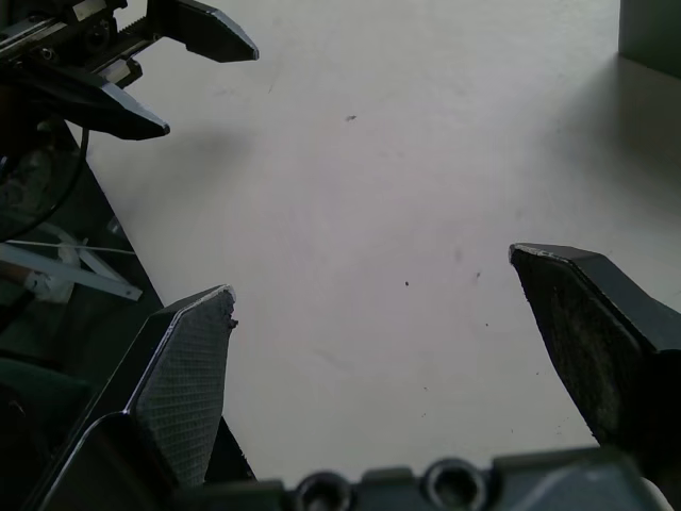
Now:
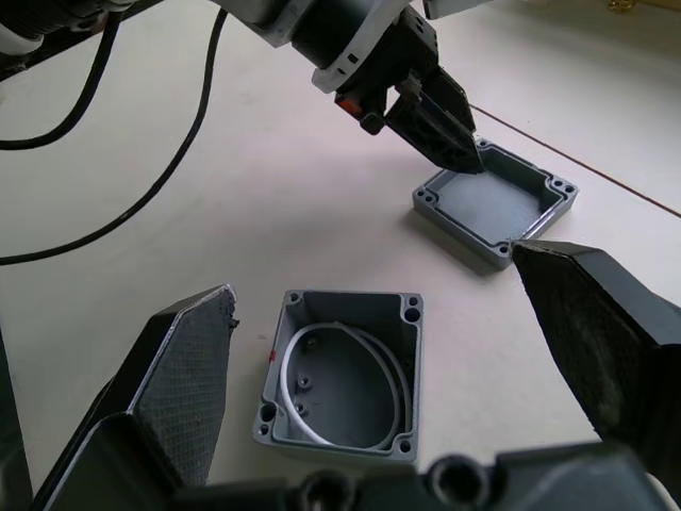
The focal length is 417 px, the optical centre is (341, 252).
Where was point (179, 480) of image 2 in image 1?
on the gripper
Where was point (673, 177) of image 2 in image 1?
out of view
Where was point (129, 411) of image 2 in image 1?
on the gripper
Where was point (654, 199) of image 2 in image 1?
out of view
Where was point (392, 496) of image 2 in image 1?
on the gripper
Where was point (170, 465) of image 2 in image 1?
on the gripper
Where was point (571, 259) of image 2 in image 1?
on the gripper
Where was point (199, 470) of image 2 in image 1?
on the gripper
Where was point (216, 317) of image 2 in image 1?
on the gripper
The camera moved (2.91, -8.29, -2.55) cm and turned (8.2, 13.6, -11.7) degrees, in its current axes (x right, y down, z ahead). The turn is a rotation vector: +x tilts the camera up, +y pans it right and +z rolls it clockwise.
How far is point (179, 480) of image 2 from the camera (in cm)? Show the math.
Match in image 1: it moves with the camera, so can't triangulate
Depth by eye ≈ 6.6 cm
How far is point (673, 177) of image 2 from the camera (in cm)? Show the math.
Match in image 1: out of view, so can't triangulate
Depth by eye ≈ 27.6 cm
